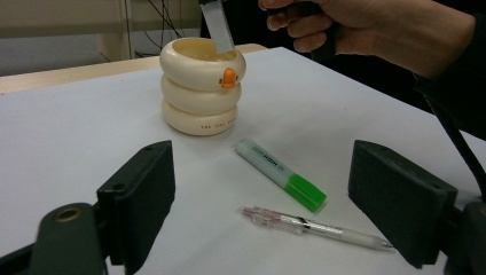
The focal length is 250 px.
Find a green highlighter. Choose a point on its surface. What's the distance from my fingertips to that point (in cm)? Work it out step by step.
Where the fingertips would meet: pixel (264, 154), depth ≈ 11.4 cm
Green highlighter: pixel (297, 186), depth ≈ 26.5 cm
Forward = object depth - fingertip depth = 26.5 - 11.4 = 15.1 cm
Right of the fingertips ≈ 4.8 cm
Down from the fingertips ≈ 4.4 cm
Total distance = √(forward² + right² + down²) = √(15.1² + 4.8² + 4.4²) = 16.4 cm
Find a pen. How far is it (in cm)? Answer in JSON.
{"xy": [267, 218], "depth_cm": 23.7}
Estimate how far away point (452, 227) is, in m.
0.062
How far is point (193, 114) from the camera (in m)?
0.297
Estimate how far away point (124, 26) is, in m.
1.523
